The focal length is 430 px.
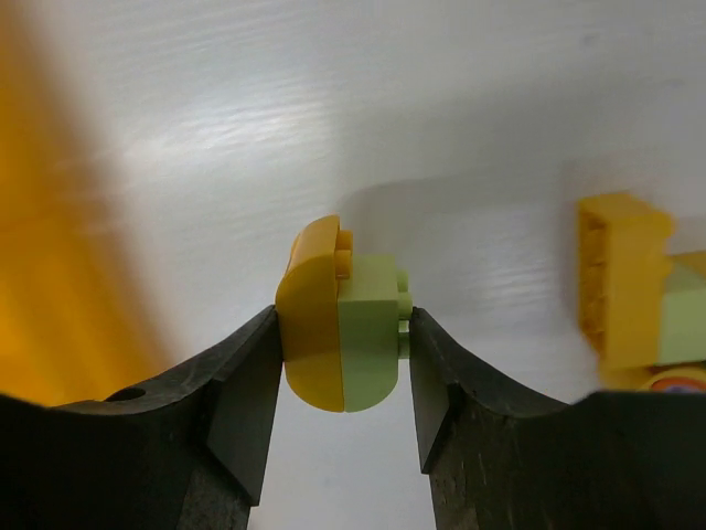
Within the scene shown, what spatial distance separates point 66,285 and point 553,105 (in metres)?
0.211

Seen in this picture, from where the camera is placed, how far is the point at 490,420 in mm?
57

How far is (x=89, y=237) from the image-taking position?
0.635 ft

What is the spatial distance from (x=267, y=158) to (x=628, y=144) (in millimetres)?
141

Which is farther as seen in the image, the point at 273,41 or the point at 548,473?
the point at 273,41

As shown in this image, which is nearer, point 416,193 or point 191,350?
point 416,193

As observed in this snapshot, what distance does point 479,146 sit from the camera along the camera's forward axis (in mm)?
168

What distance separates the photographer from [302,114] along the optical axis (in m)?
0.168

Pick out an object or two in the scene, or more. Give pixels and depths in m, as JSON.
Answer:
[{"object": "yellow-and-green lego", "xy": [623, 282], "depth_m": 0.151}, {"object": "yellow-and-light-green joined lego", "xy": [342, 331], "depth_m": 0.134}]

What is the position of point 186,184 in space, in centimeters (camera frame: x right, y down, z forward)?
(-7.5, -3.3, 18.3)

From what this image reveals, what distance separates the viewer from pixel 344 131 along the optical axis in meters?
0.169

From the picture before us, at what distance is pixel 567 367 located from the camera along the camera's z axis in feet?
0.672

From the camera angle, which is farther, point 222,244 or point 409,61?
point 222,244

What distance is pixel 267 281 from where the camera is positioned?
19.8cm

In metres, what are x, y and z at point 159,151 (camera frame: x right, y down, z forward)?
(-0.084, -0.045, 0.178)

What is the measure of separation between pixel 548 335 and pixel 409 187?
0.312 ft

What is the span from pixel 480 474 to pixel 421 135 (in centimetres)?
13.4

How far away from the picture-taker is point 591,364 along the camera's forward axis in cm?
20.3
